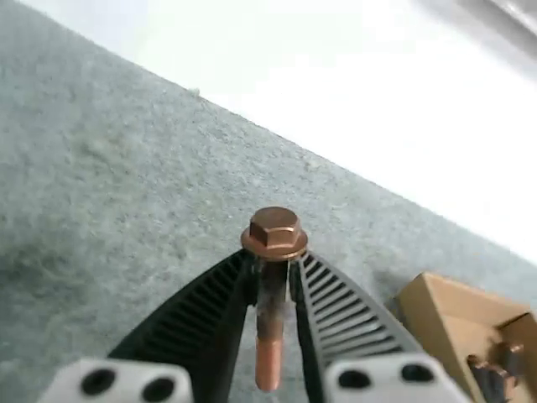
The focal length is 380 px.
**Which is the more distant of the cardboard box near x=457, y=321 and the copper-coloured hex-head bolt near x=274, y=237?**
The cardboard box.

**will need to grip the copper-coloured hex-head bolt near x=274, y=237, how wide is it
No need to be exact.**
2 cm.

